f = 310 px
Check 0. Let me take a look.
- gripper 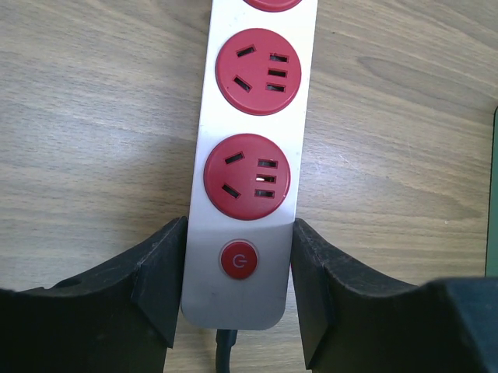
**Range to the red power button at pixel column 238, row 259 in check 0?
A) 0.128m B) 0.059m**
A

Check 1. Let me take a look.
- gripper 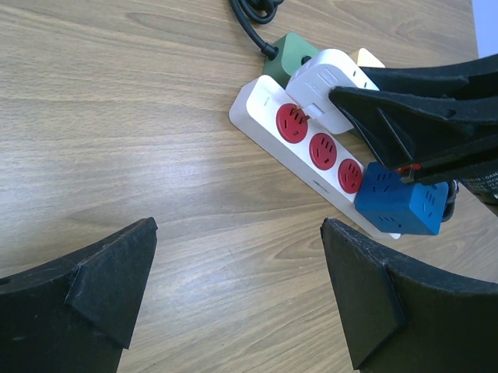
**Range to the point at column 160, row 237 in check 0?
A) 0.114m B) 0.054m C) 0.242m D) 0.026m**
A

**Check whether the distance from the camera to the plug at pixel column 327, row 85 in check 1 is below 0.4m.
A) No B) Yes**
B

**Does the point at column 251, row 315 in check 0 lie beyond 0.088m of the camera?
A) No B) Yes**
B

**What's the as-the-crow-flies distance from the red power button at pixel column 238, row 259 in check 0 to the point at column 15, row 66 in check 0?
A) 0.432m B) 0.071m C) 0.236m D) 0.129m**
D

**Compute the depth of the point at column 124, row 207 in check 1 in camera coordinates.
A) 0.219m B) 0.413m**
A

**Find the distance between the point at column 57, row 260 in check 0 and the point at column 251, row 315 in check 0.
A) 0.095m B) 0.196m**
A

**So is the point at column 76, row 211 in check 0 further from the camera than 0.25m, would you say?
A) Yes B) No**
B

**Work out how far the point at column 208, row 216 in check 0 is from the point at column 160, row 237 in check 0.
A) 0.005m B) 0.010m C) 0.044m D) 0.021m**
D

